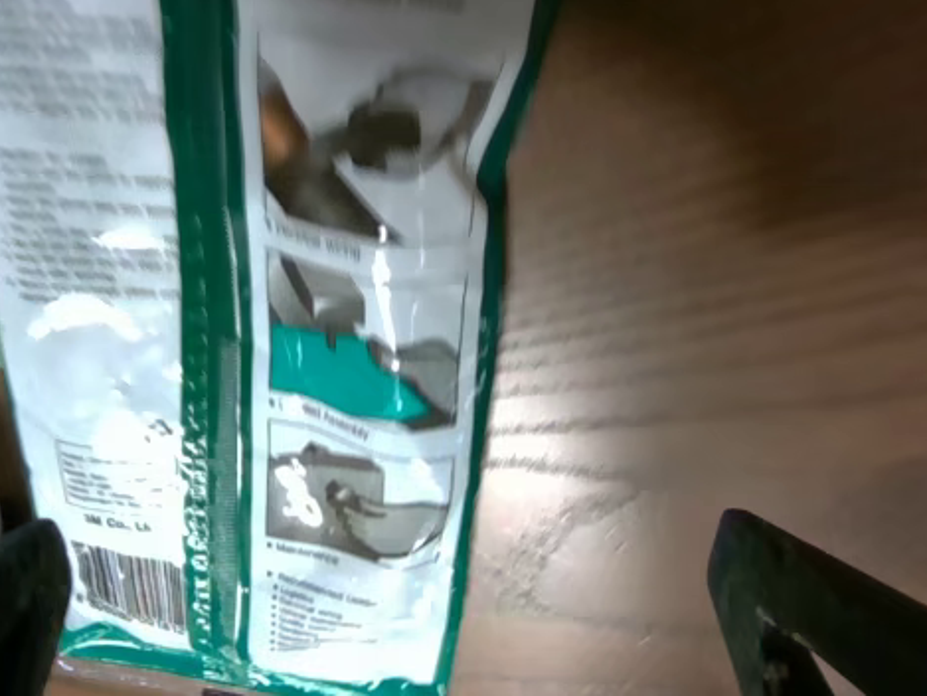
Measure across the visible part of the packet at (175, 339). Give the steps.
Physical size ≈ 13.2 cm
Edge pixels: (2, 339), (495, 339)
Size in the image = 495 − 2 = 493 px
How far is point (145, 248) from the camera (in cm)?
15.5
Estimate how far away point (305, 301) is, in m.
0.148
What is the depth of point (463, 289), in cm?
14.4
